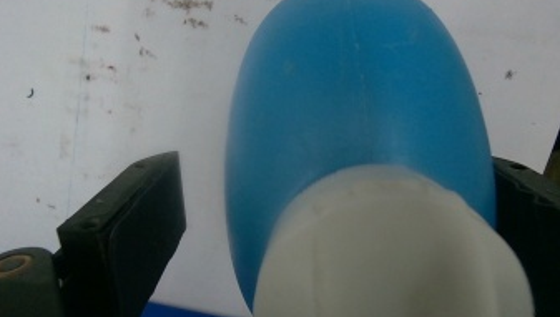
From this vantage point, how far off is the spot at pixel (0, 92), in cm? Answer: 23.6 cm, roughly.
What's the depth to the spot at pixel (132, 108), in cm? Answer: 23.1 cm from the camera.
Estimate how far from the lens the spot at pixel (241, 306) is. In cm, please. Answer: I'd estimate 25.7 cm.
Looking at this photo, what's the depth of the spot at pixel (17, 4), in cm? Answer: Approximately 22.2 cm.
